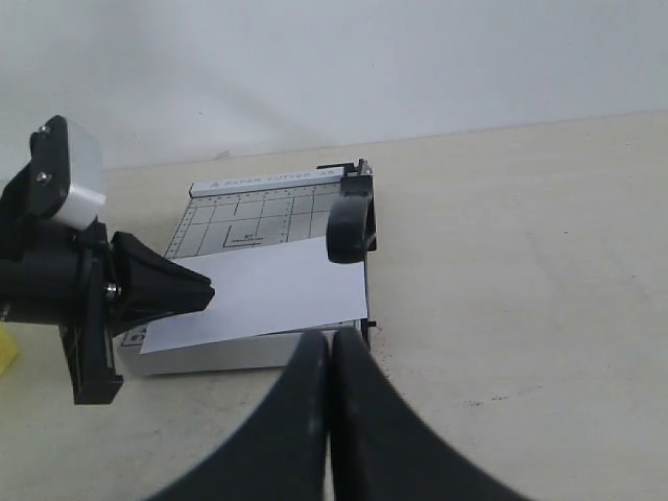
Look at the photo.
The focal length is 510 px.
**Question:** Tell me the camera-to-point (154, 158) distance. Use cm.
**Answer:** 69.3 centimetres

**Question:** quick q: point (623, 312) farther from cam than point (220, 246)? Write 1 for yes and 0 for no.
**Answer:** 0

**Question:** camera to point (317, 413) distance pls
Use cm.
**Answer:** 8.2 centimetres

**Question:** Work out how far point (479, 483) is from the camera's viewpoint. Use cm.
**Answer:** 6.2 centimetres

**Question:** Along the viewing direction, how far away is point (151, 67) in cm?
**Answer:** 61.8 centimetres

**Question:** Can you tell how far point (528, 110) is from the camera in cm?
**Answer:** 62.4 centimetres

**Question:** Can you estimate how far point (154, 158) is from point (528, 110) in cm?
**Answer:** 48.2 centimetres

